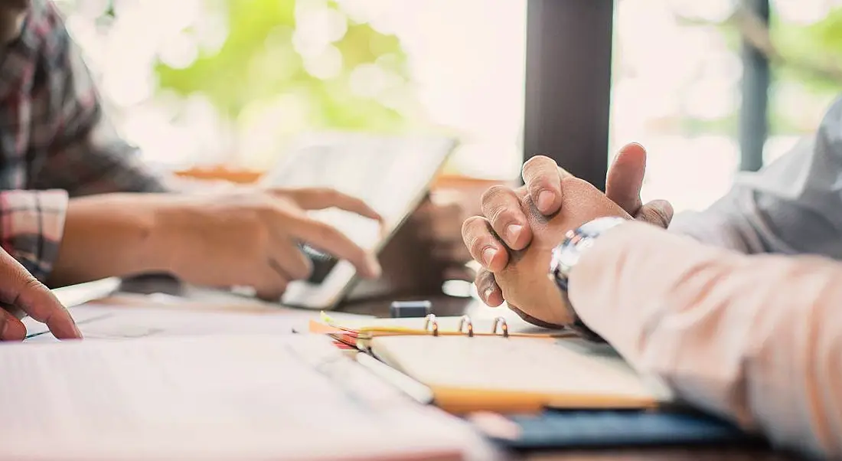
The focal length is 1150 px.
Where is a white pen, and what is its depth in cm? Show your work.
Location: (396, 379)
Edge pixels: (357, 354), (432, 400)
Span in the image = sqrt((432 - 357)^2 + (400 - 354)^2) = 88 px
Real span: about 4.1 cm
Distance from the camera = focal length * real span / span in the image = 1150 * 4.1 / 88 = 53.6 cm
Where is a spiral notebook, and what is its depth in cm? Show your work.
Location: (503, 366)
Edge pixels: (311, 330), (670, 393)
Span in the image = sqrt((670 - 311)^2 + (393 - 330)^2) = 364 px
Real span: about 18.0 cm
Distance from the camera = focal length * real span / span in the image = 1150 * 18.0 / 364 = 56.9 cm
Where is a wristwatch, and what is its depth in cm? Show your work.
Location: (570, 261)
Edge pixels: (567, 327), (585, 223)
Span in the image = sqrt((585 - 567)^2 + (327 - 223)^2) = 106 px
Real span: about 5.7 cm
Distance from the camera = focal length * real span / span in the image = 1150 * 5.7 / 106 = 61.8 cm
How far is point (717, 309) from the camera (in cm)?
51.1
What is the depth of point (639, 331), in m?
0.54
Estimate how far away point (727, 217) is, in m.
0.91
